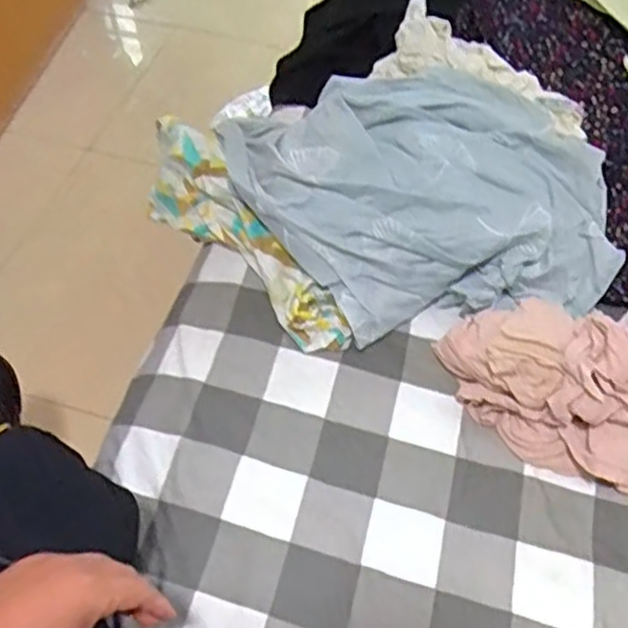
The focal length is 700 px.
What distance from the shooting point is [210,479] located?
0.61 m

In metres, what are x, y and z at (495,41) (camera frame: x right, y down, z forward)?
(0.204, -0.307, 0.783)

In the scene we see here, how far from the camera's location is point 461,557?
1.879 feet

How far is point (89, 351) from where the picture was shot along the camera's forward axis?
4.470 ft

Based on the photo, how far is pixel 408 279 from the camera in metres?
0.68

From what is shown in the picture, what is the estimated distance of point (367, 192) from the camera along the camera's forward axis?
682mm

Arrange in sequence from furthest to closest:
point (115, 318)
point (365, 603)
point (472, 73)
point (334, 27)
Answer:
point (115, 318), point (334, 27), point (472, 73), point (365, 603)

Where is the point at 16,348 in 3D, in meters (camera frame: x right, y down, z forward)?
(-0.553, 0.064, 1.308)

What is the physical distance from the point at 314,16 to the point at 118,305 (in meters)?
0.68

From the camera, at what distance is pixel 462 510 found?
0.60 metres

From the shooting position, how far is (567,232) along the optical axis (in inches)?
26.39

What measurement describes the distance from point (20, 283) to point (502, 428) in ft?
3.48

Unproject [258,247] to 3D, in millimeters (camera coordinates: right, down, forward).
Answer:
(-57, -69, 719)

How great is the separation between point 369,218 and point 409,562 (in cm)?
31.5

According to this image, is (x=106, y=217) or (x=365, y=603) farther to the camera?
(x=106, y=217)

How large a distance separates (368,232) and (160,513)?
0.32 metres

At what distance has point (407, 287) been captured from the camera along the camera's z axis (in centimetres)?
67.8

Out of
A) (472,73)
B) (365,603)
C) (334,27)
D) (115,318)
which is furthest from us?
(115,318)

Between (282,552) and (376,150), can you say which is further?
(376,150)

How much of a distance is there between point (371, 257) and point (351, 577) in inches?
11.58

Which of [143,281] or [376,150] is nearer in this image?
[376,150]

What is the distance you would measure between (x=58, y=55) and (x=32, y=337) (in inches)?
30.42

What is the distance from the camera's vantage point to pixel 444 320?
2.365ft
